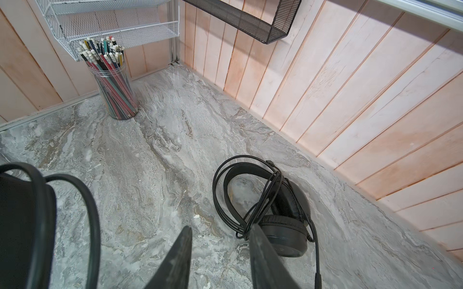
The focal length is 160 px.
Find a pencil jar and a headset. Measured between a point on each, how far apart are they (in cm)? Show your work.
Pencil jar: at (119, 99), depth ≈ 44.5 cm
Headset: at (283, 226), depth ≈ 28.8 cm
Difference in the image plane ≈ 46.1 cm
Depth difference = 44.5 - 28.8 = 15.7 cm
Total distance = √(difference in the image plane² + depth difference²) = √(46.1² + 15.7²) = 48.7 cm
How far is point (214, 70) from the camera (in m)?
0.666
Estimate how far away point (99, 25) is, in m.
0.495
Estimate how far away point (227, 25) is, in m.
0.541
